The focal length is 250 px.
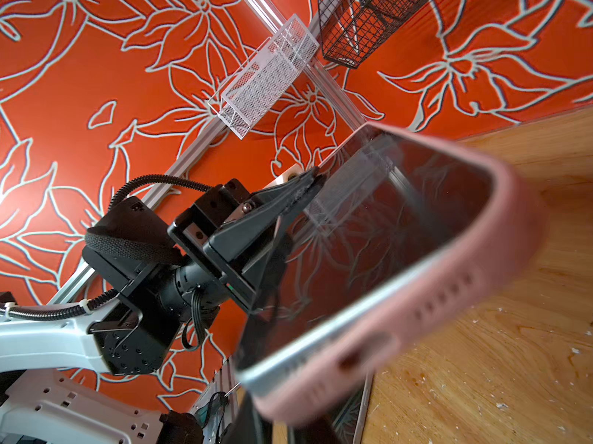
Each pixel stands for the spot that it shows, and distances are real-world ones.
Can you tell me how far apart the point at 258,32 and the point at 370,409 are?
817mm

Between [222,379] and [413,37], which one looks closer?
[413,37]

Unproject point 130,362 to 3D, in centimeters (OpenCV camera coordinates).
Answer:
(-15.4, 12.2, 22.5)

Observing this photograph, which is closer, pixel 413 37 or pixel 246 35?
pixel 413 37

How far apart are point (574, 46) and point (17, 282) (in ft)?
3.60

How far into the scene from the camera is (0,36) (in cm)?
49.2

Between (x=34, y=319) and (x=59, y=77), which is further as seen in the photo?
(x=59, y=77)

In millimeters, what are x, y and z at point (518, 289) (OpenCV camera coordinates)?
(243, 69, 293)

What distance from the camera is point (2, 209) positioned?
0.51m

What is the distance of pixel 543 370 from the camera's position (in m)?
0.24

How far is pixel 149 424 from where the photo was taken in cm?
34.2

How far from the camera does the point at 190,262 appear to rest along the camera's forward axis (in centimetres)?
20.2

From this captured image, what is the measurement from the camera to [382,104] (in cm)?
67.5

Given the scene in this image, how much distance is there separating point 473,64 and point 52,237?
0.94 metres

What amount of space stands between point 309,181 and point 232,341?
0.68 meters

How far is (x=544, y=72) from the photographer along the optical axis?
410mm

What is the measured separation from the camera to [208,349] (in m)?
0.69

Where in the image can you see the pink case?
(473,293)
